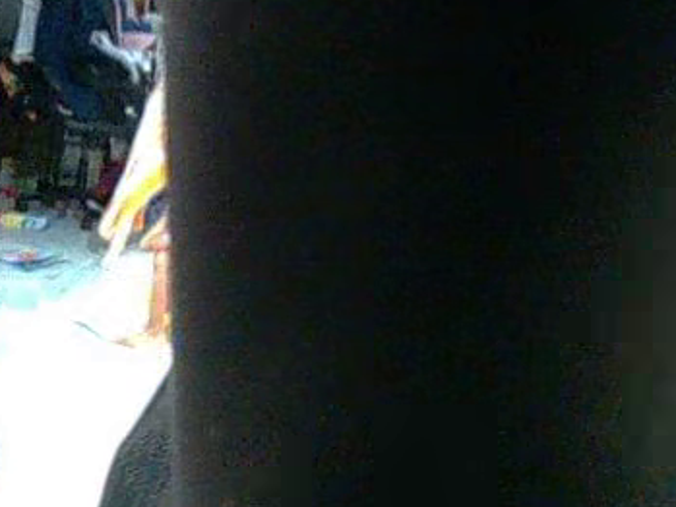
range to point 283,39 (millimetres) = 52
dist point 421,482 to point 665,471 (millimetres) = 19
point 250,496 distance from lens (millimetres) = 63
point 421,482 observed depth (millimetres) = 62
